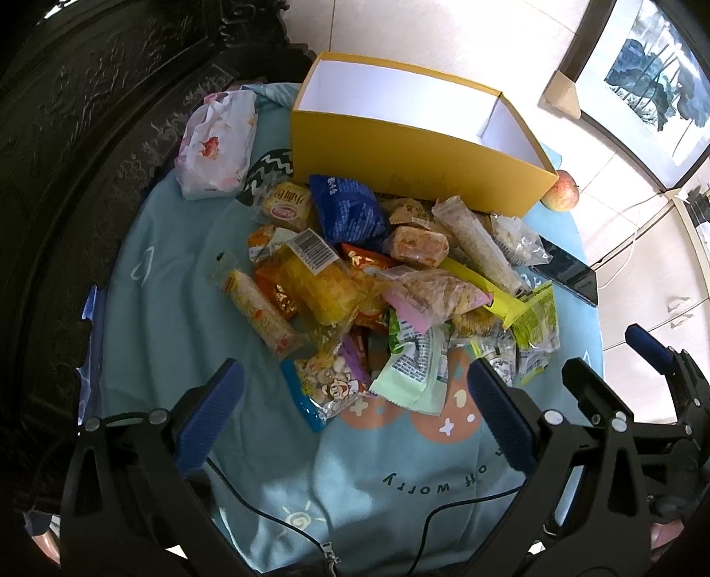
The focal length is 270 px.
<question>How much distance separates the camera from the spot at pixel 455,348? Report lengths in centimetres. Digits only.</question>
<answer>27.0</answer>
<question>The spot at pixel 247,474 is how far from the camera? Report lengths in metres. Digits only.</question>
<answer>0.193</answer>
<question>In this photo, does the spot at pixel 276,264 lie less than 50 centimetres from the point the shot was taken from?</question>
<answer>yes</answer>
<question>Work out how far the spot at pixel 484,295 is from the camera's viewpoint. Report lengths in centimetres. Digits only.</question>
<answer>23.4</answer>
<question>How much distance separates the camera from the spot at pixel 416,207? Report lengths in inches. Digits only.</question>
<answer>11.5</answer>
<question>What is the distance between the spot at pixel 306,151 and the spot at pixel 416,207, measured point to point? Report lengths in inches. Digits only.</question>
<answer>5.3</answer>
